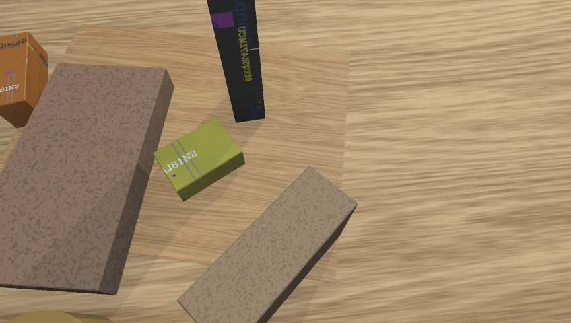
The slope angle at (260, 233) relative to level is 0°.
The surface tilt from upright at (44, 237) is 90°.
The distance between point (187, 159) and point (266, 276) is 5.6 in.
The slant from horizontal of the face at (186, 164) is 0°.
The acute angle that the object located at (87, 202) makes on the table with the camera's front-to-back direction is 3°.
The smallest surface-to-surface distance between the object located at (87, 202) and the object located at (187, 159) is 0.3 in.
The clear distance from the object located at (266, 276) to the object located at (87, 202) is 2.9 in.
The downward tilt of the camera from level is 62°.
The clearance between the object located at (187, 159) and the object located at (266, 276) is 2.7 in.
